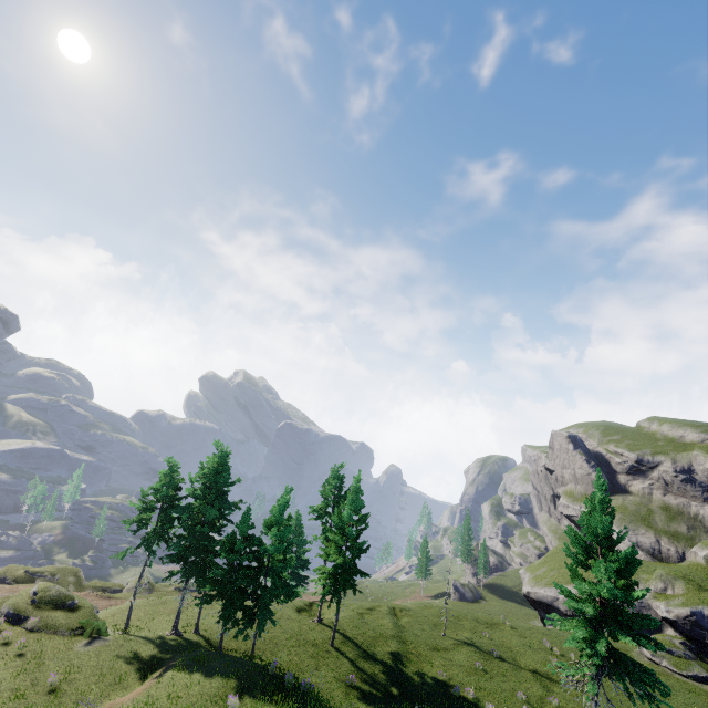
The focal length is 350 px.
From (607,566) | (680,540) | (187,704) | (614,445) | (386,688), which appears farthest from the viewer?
(614,445)

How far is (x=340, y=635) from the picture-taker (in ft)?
98.4

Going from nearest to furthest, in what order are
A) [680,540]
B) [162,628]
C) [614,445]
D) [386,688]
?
[386,688] < [162,628] < [680,540] < [614,445]

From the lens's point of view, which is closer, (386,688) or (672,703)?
(386,688)

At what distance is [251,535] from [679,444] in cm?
7462

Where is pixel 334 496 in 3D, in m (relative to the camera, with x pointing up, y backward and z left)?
(-13.89, -34.59, 1.89)

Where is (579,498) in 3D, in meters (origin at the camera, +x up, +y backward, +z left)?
(-27.12, -66.50, -42.29)

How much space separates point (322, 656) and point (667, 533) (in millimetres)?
55448

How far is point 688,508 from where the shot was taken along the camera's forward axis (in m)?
54.8

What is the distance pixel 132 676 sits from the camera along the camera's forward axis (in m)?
20.8

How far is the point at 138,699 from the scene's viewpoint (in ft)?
57.1

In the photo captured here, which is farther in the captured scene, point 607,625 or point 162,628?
point 162,628

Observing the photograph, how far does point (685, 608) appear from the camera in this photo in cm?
3659

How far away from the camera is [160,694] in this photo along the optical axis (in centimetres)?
1773

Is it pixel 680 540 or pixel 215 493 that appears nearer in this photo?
pixel 215 493

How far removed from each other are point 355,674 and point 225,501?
51.6ft

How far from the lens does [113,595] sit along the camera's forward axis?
2031 inches

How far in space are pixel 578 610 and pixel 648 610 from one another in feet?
105

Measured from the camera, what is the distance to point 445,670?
2722 cm

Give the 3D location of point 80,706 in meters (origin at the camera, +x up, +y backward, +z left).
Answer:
(-18.02, -18.11, 14.01)

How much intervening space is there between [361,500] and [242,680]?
14319 millimetres

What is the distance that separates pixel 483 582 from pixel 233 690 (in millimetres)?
72354

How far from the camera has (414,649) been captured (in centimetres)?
3041
